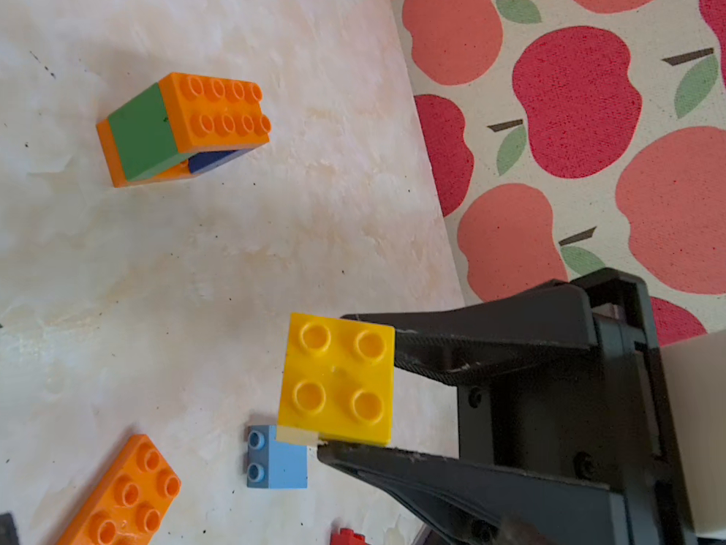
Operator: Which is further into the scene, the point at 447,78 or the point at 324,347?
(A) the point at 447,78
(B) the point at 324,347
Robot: A
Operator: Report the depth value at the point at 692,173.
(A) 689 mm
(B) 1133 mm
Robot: A
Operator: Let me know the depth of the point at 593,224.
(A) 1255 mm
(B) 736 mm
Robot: B
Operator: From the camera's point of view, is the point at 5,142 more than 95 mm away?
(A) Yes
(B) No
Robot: A
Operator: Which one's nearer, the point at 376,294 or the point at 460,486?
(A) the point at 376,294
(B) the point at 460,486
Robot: B
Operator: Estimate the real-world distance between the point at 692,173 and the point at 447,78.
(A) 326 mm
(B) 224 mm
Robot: A
